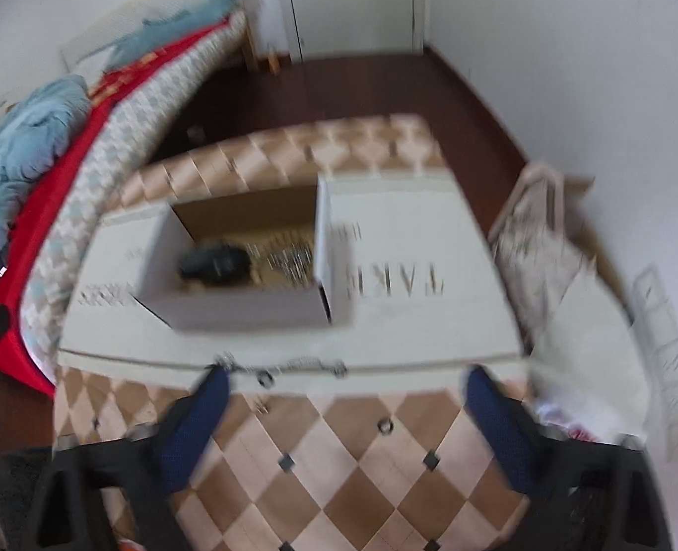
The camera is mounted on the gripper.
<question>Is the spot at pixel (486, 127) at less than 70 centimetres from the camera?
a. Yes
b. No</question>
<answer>b</answer>
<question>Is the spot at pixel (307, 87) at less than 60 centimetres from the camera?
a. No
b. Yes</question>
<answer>a</answer>
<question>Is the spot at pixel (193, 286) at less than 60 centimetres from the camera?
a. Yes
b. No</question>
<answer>a</answer>
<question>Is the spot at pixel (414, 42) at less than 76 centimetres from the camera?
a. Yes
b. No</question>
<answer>b</answer>
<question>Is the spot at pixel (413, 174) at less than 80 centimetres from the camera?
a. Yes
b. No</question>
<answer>a</answer>
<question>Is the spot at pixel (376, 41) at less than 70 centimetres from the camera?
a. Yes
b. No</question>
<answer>b</answer>
